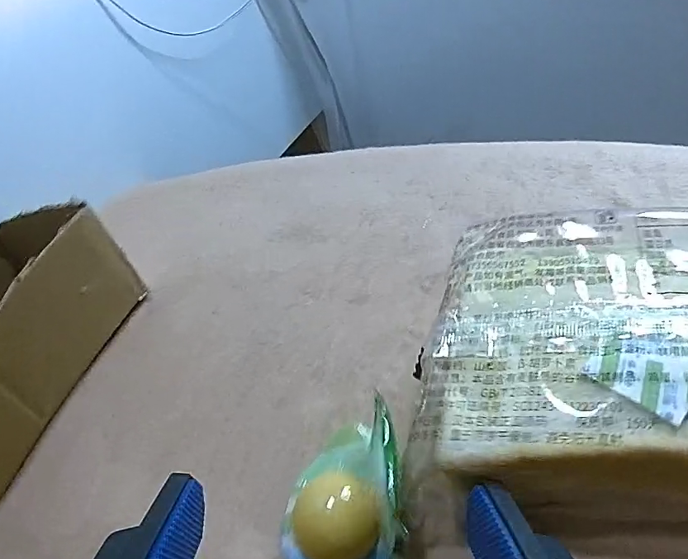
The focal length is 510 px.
The distance between the lens and pixel (x=333, y=452) is 15.6 centimetres.
In this photo, of pixel (x=565, y=319) and pixel (x=668, y=194), the one closer to the camera is pixel (x=565, y=319).
Pixel (x=372, y=270) is farther from the camera than pixel (x=531, y=358) by 10.6 centimetres.
From where the picture was taken, pixel (x=119, y=449) is about 19.2 centimetres away.
Pixel (x=376, y=27) appears at a camera distance of 66.0 centimetres.
